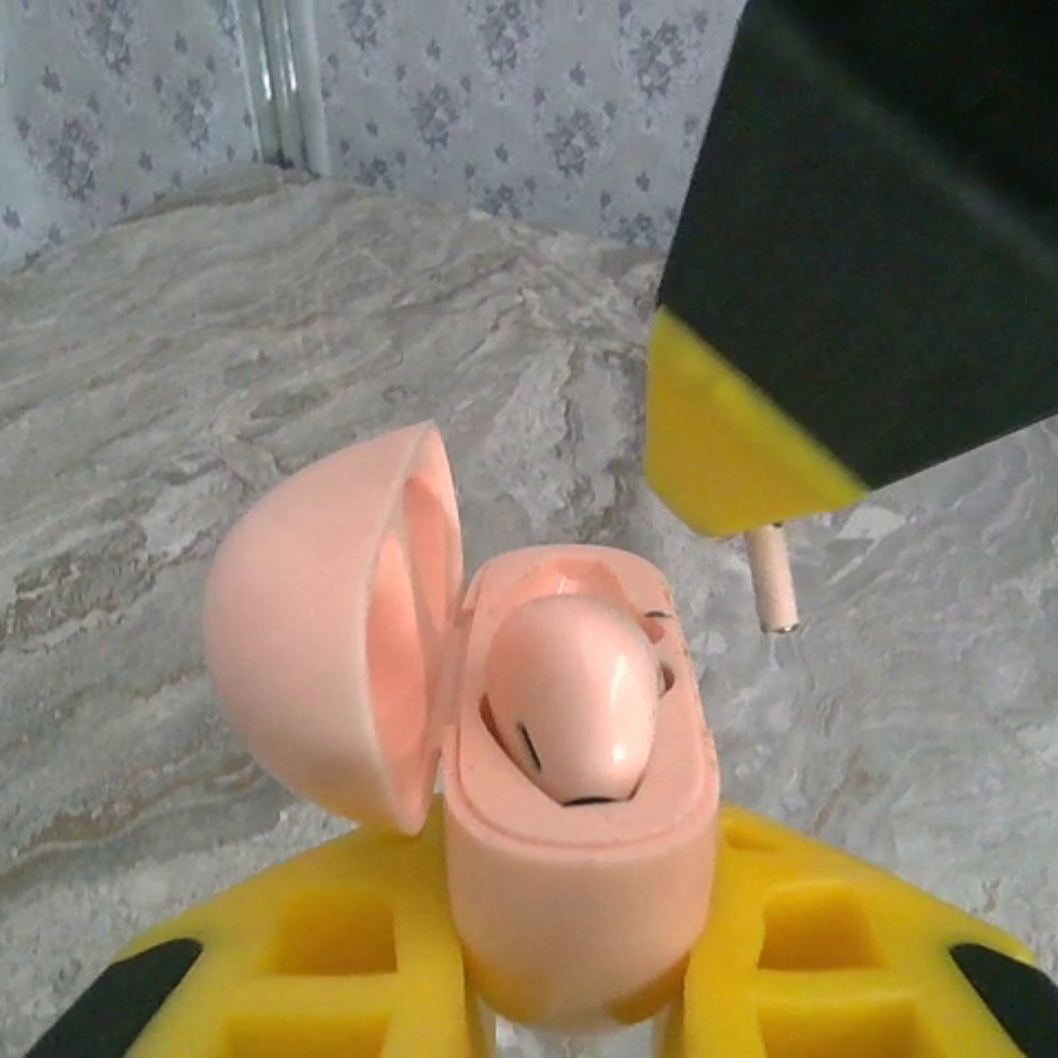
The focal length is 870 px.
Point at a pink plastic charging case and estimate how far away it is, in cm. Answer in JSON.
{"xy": [344, 640], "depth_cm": 5.4}
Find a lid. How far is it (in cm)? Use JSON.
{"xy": [336, 583], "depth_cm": 5.7}
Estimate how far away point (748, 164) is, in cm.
9.6
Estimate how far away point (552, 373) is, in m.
0.457
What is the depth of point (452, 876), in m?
0.061
